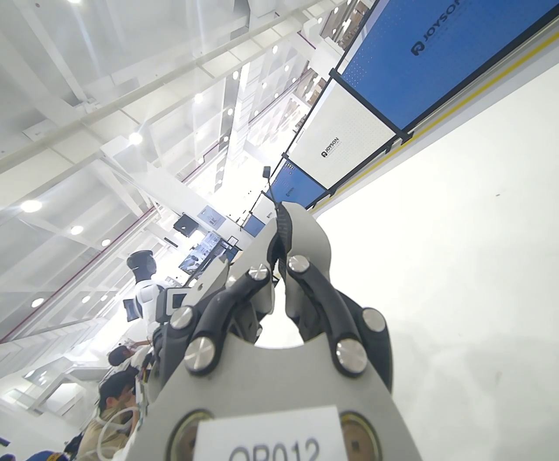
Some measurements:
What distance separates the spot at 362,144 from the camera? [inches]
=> 91 in, roughly.
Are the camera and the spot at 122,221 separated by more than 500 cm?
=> yes
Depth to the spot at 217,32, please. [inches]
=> Its depth is about 210 in.
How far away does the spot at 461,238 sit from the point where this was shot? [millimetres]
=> Approximately 216 mm.
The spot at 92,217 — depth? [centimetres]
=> 531 cm, roughly.
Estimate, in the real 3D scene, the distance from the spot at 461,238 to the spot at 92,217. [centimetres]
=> I get 745 cm.
